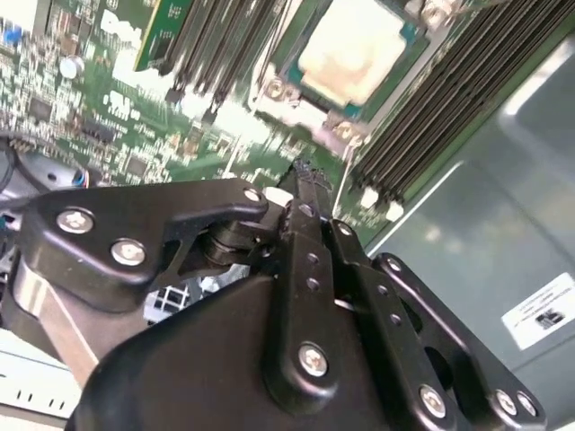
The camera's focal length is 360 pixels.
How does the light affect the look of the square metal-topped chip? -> It looks very bright and washed out
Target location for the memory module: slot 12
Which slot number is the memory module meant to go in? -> Slot 12
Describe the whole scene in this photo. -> A black robotic gripper with silver screws reaches over a green computer circuit board. The board holds a square metal-topped chip, rows of long black slots and many small components. A grey metal surface with a white label is at the right.
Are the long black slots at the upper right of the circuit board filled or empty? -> Empty
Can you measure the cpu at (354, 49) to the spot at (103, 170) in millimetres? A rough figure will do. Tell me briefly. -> 163 millimetres
